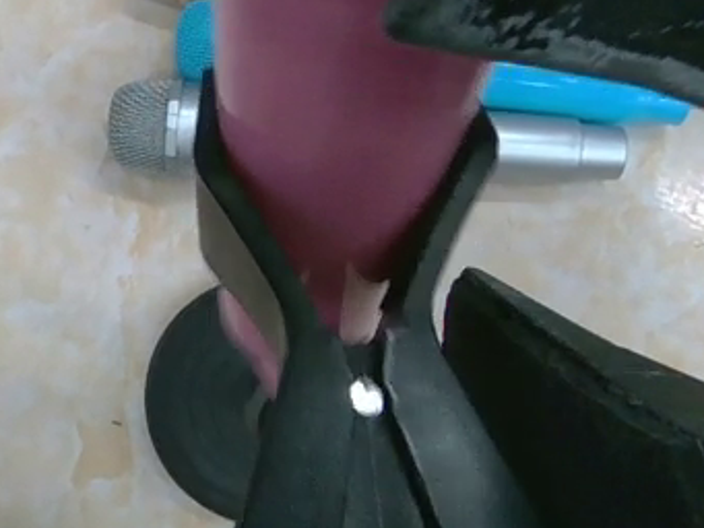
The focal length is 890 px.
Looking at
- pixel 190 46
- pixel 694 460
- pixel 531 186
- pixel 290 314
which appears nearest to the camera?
pixel 694 460

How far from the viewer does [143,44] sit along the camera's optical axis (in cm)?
44.9

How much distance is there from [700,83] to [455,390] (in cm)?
4.4

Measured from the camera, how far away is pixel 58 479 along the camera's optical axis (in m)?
0.41

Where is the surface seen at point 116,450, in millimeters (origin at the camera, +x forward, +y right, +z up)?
(415, -111, -88)

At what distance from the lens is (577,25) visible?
72 mm

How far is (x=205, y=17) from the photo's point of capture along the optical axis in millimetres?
408

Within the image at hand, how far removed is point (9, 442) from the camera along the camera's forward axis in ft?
1.36

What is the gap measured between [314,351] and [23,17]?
1.337 ft

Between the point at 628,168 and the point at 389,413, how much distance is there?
368 mm

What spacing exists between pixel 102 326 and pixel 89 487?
75 mm

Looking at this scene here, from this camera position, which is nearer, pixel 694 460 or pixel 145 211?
pixel 694 460

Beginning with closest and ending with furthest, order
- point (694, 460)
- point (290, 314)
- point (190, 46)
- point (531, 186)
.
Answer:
1. point (694, 460)
2. point (290, 314)
3. point (190, 46)
4. point (531, 186)

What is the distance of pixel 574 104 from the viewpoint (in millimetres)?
424

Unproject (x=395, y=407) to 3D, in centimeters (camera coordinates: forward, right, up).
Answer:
(10.5, 0.4, -1.6)

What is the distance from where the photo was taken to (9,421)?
0.41 meters

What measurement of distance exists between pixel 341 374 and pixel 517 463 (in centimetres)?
2.7

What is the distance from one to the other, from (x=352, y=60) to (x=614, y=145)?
0.35 metres

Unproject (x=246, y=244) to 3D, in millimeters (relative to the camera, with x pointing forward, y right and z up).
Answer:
(115, -14, 3)

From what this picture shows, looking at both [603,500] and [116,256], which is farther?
[116,256]

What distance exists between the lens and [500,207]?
1.447ft

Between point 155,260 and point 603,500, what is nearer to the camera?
point 603,500

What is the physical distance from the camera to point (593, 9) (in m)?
0.07
